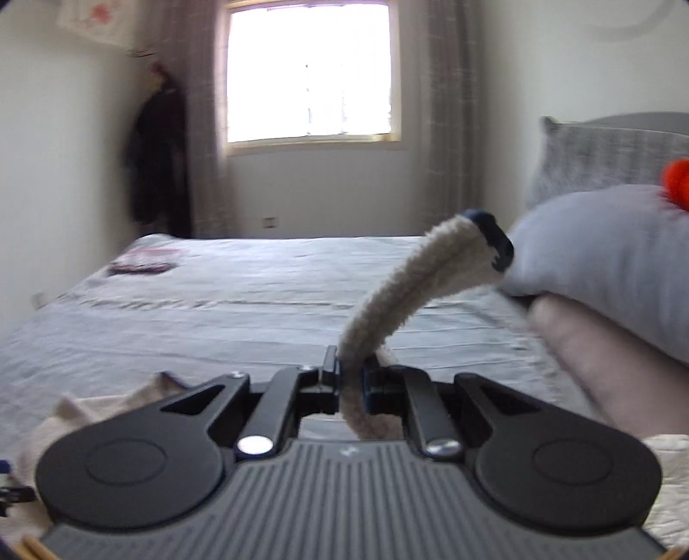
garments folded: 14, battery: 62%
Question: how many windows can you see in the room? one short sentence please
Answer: there is one window.

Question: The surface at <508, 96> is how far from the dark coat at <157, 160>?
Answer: roughly 2.37 meters

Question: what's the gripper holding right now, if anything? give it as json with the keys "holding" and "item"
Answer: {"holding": true, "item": "cream fuzzy fabric with a dark end"}

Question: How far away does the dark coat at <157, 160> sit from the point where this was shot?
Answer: roughly 1.81 meters

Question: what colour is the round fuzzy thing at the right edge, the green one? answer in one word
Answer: red

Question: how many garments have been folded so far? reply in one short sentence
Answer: 14 garments have been folded so far.

